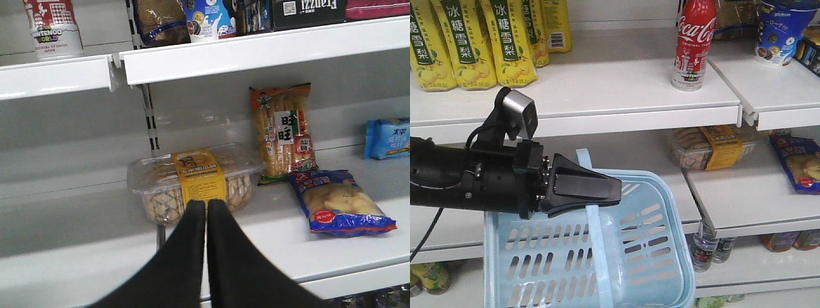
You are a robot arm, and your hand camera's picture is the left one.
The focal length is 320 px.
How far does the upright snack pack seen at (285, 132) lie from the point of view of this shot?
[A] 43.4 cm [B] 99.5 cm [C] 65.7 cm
C

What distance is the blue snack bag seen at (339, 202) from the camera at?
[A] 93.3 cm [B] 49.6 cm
B

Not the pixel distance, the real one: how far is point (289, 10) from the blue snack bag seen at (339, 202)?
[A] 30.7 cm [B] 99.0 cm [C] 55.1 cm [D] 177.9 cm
A

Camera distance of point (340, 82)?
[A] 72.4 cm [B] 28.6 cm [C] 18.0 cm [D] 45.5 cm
A

